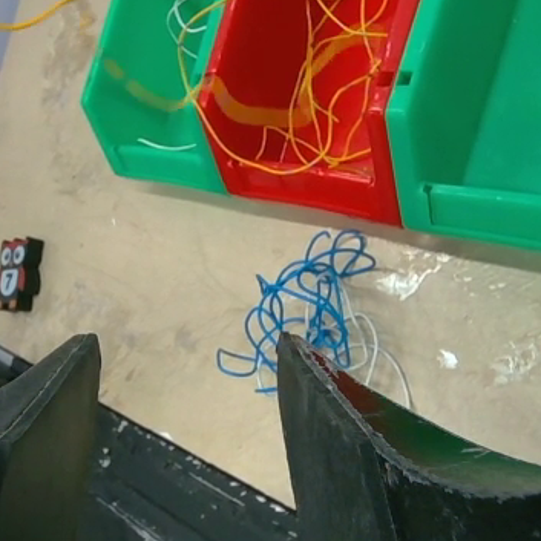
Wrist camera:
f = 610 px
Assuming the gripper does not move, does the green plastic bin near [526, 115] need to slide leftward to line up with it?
Yes
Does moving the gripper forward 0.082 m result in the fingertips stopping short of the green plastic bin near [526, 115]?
Yes
